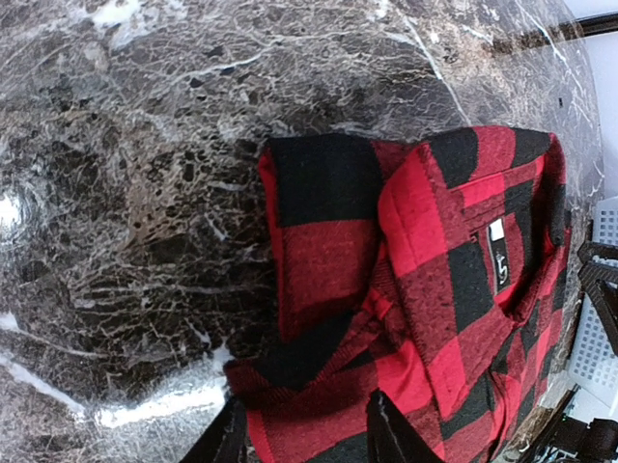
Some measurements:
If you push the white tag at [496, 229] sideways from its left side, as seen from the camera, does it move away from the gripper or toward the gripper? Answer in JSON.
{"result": "away from the gripper"}

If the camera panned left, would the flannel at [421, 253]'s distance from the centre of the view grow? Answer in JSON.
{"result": "yes"}

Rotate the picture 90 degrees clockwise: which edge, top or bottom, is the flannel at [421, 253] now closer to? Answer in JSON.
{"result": "bottom"}

